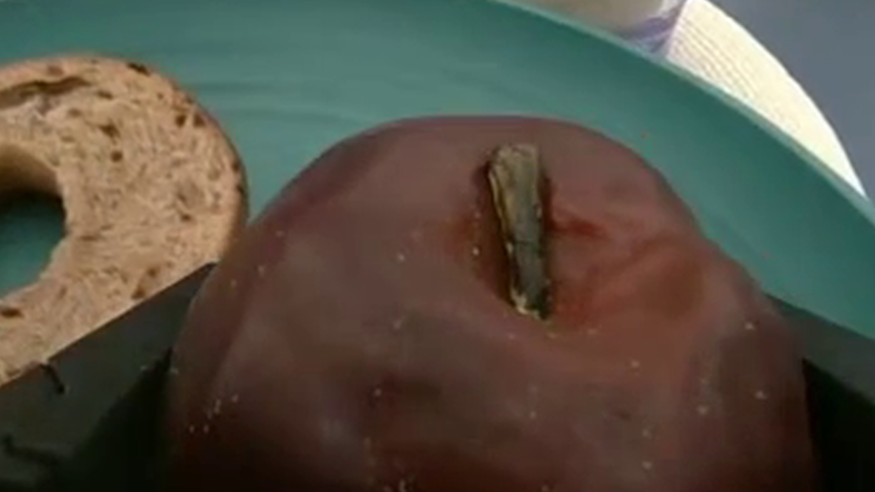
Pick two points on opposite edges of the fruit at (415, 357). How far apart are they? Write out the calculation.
Actual size ≈ 5.6 cm
Endpoints: (174, 357), (798, 357)
Apparent size = 798 - 174 = 624 px
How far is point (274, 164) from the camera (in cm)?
18.4
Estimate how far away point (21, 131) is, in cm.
16.8
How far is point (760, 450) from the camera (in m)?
0.063
